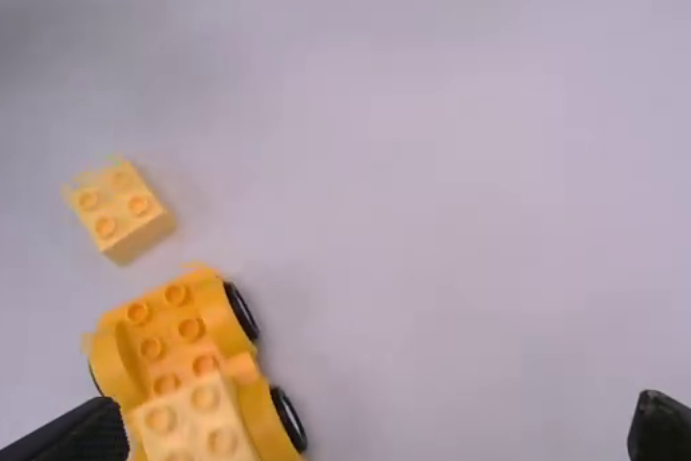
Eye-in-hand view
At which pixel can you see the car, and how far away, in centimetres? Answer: (164, 346), 20.3 cm
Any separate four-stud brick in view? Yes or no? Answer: yes
